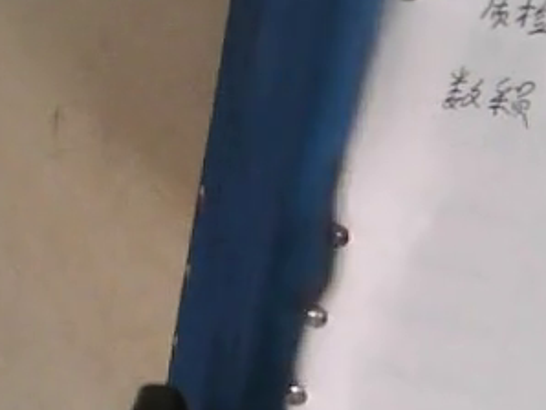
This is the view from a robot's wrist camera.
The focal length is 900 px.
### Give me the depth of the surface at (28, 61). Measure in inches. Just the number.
15.2

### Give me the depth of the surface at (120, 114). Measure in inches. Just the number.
13.5

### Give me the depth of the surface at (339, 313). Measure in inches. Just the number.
9.8

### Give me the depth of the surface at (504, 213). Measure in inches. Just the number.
8.8

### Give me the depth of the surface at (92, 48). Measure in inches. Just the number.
14.1

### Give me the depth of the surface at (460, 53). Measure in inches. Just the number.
8.9

